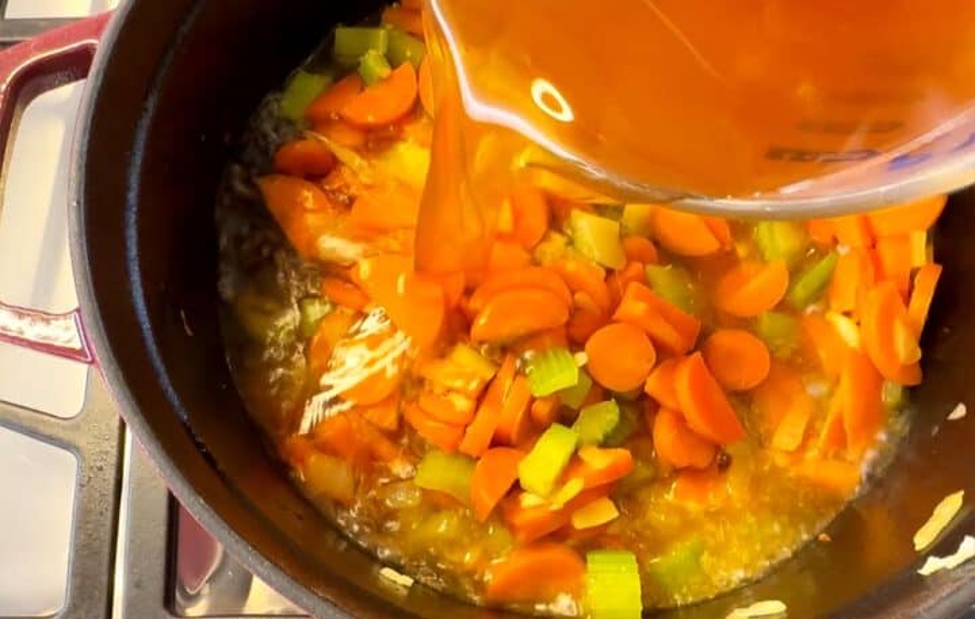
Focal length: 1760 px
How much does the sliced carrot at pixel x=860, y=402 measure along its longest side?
29 millimeters

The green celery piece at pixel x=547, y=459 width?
10 millimeters

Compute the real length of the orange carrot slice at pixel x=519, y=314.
26 millimeters

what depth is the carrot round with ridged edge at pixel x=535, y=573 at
473 millimeters

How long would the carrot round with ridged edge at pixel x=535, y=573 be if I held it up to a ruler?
27 millimeters

